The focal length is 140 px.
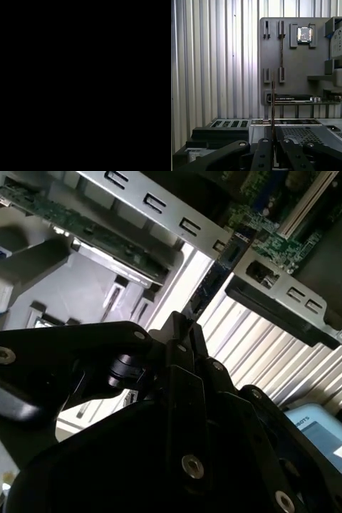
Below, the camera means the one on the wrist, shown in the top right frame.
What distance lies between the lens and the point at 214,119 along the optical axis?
34.8 centimetres

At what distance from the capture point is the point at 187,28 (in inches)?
13.78

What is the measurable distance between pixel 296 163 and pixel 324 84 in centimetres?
30.6

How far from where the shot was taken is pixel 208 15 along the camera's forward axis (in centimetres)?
34.8

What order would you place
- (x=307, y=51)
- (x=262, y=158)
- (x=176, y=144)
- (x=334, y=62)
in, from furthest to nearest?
(x=176, y=144)
(x=307, y=51)
(x=334, y=62)
(x=262, y=158)

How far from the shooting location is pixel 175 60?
0.35 metres

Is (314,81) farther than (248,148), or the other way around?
(314,81)

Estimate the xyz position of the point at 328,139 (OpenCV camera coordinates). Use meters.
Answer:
(0.122, 0.091, 0.230)

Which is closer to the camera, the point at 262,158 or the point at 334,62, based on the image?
the point at 262,158

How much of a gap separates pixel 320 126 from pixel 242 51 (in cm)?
24.8

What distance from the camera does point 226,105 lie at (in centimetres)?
35.6

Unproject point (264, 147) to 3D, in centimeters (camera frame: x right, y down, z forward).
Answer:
(0.6, 4.5, 10.0)

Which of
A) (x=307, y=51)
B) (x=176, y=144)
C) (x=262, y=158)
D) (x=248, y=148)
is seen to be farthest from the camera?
(x=176, y=144)

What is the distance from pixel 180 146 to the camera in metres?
0.36

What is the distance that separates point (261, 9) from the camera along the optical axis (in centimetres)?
34.5

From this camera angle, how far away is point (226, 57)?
351mm

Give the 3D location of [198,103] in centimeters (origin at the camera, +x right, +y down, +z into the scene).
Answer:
(-14.6, 4.5, 35.7)

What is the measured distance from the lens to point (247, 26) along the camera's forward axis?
347mm

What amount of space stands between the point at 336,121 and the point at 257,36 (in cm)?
29.2

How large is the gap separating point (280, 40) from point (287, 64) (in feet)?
0.20

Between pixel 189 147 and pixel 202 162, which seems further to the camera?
pixel 189 147

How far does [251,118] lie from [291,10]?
0.941 ft

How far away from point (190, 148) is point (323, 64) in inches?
12.82
